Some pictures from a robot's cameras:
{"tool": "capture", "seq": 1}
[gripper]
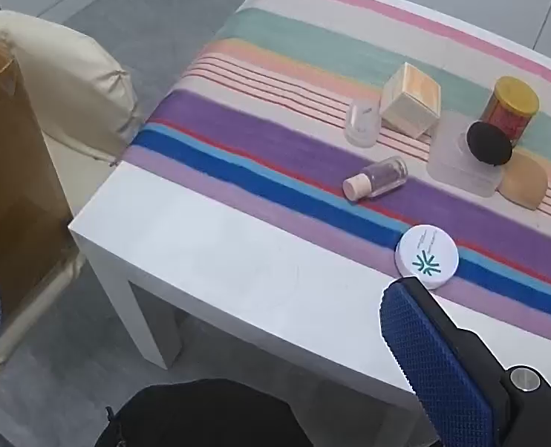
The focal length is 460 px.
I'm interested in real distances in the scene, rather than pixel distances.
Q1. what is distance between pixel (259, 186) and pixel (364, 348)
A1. 17.1 centimeters

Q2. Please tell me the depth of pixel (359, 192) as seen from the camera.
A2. 39.9 centimeters

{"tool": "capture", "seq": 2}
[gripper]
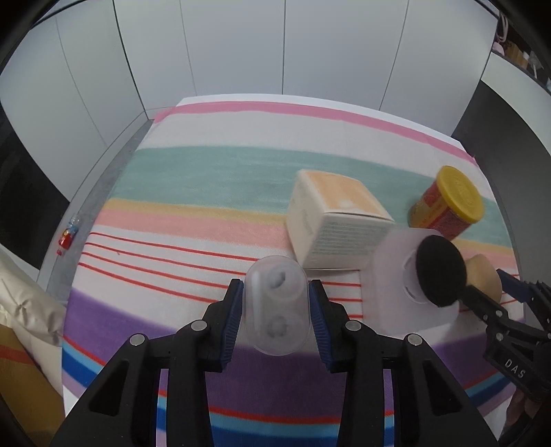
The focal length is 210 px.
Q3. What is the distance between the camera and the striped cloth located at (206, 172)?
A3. 19.9 centimeters

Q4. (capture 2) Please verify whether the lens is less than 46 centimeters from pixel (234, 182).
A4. yep

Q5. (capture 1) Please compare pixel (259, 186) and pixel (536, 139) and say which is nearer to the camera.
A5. pixel (259, 186)

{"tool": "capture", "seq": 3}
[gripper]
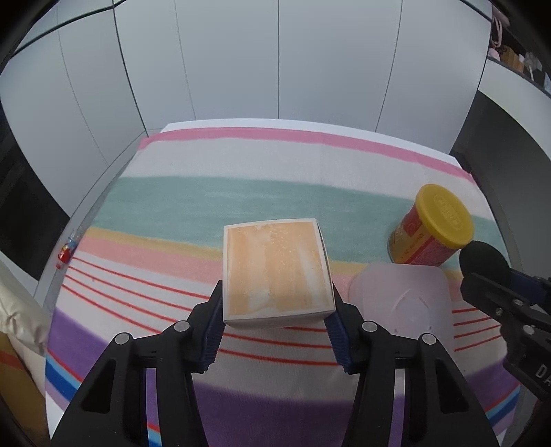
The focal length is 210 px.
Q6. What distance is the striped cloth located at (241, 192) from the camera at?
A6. 20.5 centimeters

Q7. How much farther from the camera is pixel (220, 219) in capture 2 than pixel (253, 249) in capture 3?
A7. 7.1 centimeters

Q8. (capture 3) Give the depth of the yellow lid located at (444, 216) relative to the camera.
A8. 11.2 centimeters

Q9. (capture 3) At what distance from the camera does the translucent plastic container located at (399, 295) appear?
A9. 12.1 centimeters

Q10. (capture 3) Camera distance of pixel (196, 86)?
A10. 81.8 centimeters

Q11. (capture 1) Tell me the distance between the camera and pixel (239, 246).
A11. 38.0 centimeters

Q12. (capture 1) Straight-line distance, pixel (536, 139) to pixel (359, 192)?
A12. 26.9 centimeters

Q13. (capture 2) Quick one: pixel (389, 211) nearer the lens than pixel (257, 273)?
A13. nope

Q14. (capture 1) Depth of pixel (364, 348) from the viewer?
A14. 34.4 centimeters

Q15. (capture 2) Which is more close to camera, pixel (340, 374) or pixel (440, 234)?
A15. pixel (340, 374)

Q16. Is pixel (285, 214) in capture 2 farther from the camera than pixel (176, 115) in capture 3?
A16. nope

